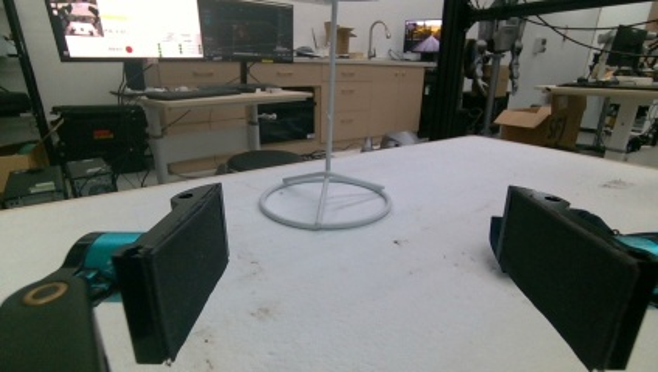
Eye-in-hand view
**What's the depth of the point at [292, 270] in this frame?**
0.237 metres

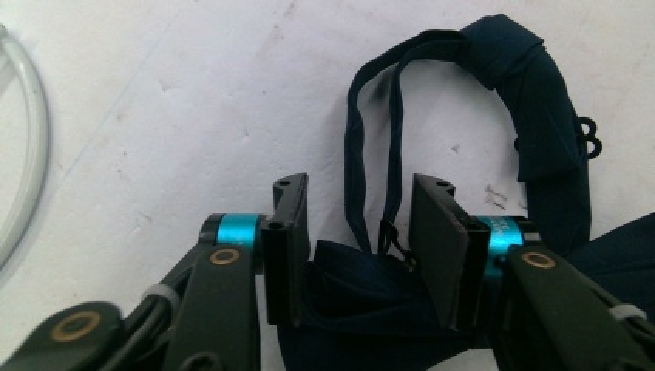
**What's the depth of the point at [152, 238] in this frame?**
0.118 metres

